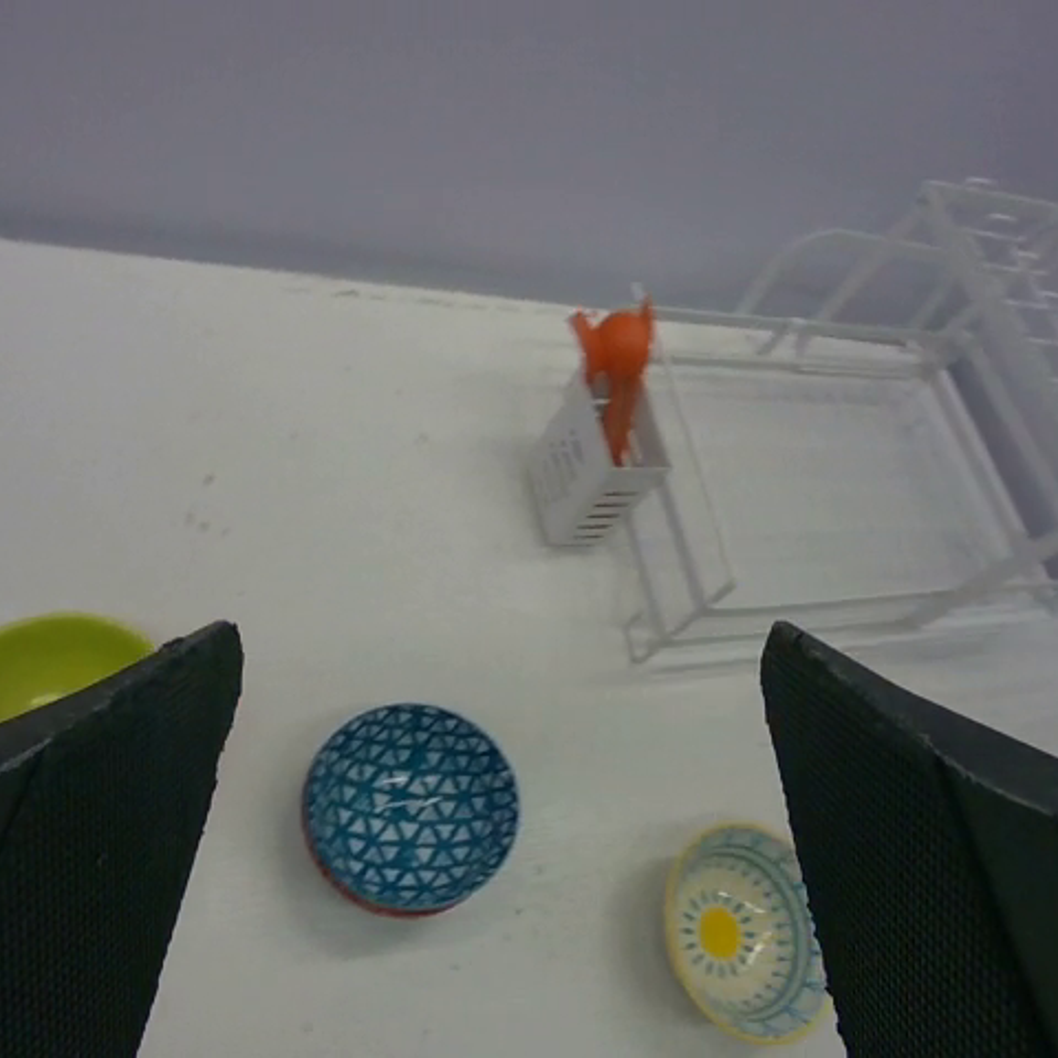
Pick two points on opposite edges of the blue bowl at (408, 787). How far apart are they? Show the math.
Real span ≈ 11.7 cm
Edges: (303, 810), (516, 810)
Span in pixels = 516 - 303 = 213 px
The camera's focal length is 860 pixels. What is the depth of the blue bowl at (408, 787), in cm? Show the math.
Distance from the camera = focal length × real span / span in pixels = 860 × 11.7 / 213 = 47.2 cm
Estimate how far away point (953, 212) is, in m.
0.70
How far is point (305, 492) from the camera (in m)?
0.61
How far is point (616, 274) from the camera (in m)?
0.82
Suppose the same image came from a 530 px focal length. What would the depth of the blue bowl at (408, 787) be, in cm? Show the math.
Distance from the camera = focal length × real span / span in pixels = 530 × 11.7 / 213 = 29.1 cm
